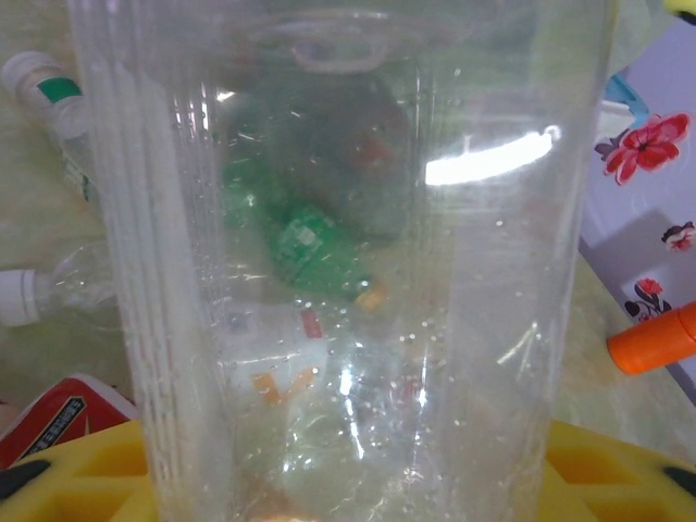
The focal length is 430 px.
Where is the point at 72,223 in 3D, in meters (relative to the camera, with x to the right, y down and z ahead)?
(-0.195, -0.026, 0.299)

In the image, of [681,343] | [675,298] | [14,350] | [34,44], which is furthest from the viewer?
[675,298]

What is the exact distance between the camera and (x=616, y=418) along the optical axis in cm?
46.8

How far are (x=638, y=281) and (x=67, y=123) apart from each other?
2.412ft

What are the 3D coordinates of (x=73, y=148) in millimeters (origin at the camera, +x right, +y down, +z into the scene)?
(-191, -78, 294)

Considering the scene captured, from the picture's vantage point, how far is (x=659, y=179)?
60.0cm

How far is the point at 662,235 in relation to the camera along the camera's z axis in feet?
1.997

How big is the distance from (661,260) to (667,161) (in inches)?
5.54

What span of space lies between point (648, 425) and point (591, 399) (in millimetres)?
93

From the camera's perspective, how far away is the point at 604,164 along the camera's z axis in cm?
64.9

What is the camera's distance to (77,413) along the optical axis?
0.187 meters

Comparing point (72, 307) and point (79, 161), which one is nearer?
point (72, 307)

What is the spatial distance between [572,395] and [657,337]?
12.9cm

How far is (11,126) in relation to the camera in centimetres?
31.6

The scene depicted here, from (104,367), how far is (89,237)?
0.314 feet

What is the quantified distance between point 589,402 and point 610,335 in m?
0.135

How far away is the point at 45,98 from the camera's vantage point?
0.294 metres

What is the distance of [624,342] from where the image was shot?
0.516m

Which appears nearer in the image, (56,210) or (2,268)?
(2,268)

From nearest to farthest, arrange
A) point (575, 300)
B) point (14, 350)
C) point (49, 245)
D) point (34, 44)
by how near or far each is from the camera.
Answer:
point (14, 350), point (49, 245), point (34, 44), point (575, 300)

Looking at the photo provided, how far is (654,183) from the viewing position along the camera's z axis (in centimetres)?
60.5

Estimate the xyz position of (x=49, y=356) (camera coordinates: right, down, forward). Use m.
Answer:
(-0.177, 0.057, 0.251)

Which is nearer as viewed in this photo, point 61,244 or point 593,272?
point 61,244
